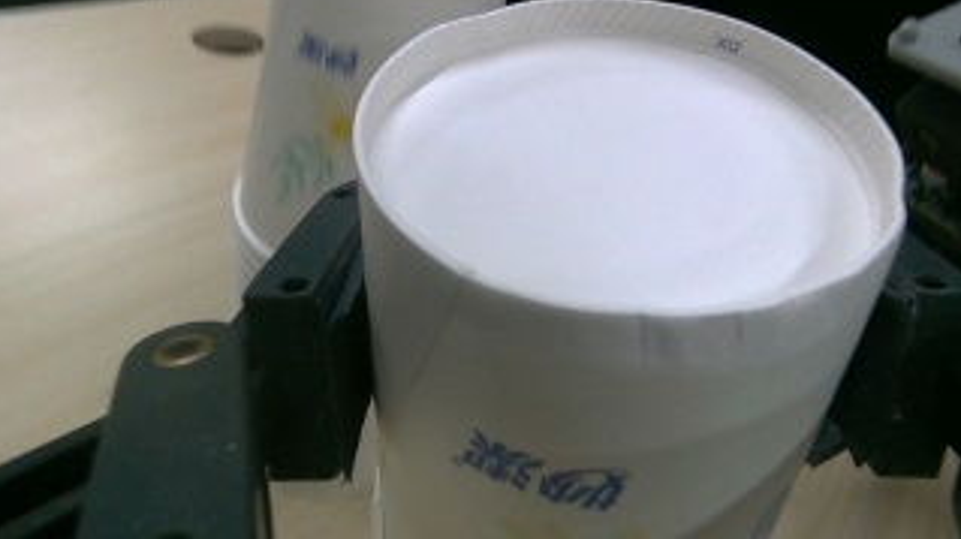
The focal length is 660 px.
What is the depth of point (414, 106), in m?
0.077
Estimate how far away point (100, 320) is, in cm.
25.6
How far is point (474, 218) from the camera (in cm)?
6.5
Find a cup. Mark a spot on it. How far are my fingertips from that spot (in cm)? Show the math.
Where the fingertips would meet: at (574, 221), depth ≈ 11.4 cm
Cup: at (631, 173), depth ≈ 7.1 cm
Forward = object depth - fingertip depth = 7.1 - 11.4 = -4.3 cm
Right of the fingertips ≈ 0.3 cm
Down from the fingertips ≈ -0.8 cm
Straight-line distance = √(forward² + right² + down²) = √((-4.3)² + 0.3² + (-0.8)²) = 4.4 cm
